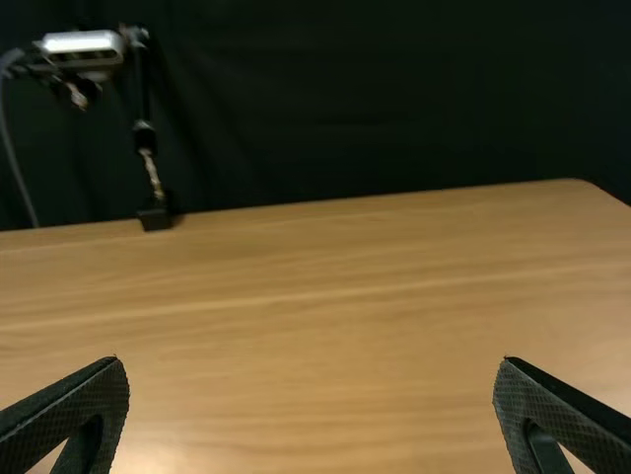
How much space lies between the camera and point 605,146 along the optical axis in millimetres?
685

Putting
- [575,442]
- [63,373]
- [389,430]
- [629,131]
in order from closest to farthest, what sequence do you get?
[575,442] → [389,430] → [63,373] → [629,131]

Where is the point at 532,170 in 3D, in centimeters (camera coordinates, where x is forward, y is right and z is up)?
(70.9, 41.8, 12.8)

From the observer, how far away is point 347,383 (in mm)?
337

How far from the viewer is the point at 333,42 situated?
0.605 m

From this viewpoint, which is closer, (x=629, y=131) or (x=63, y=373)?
(x=63, y=373)

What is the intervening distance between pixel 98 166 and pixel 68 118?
9.0 cm

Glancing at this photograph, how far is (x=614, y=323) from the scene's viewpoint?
36.7 centimetres

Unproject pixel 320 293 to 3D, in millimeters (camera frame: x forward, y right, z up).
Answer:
(441, 13, -63)

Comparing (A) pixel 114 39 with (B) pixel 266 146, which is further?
(B) pixel 266 146

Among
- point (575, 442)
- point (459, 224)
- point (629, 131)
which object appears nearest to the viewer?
point (575, 442)

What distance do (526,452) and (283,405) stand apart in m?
0.271

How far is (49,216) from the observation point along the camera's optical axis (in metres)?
0.732

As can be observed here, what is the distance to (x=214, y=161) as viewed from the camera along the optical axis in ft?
2.315

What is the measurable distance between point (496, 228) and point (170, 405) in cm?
45.3

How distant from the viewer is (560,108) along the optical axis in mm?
652

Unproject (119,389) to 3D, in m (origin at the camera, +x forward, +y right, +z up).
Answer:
(0.093, -0.046, -0.037)

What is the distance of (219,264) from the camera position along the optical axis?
1.671ft

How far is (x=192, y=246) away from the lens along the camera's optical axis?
1.810 feet

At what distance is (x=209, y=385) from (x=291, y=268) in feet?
0.600

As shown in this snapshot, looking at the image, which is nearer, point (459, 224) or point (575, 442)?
point (575, 442)

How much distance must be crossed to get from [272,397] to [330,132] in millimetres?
481

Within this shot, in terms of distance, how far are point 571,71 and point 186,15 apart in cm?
62.5
